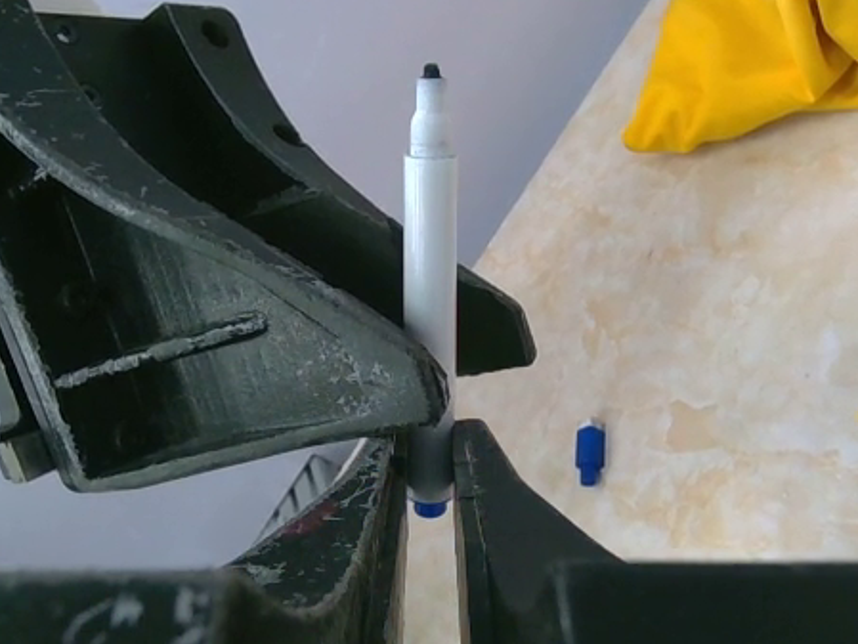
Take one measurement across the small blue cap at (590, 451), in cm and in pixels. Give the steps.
True span ~ 3.6 cm
Opposite edges: (590, 423), (590, 486)
Span in pixels = 486 - 423 = 63 px
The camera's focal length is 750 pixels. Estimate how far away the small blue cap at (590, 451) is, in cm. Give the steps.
Depth = focal length * true span / span in pixels = 750 * 3.6 / 63 = 42.9 cm
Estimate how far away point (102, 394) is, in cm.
14.9
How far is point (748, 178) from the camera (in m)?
0.433
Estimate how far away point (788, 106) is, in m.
0.399
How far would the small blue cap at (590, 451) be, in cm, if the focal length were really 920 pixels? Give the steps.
Depth = focal length * true span / span in pixels = 920 * 3.6 / 63 = 52.6 cm
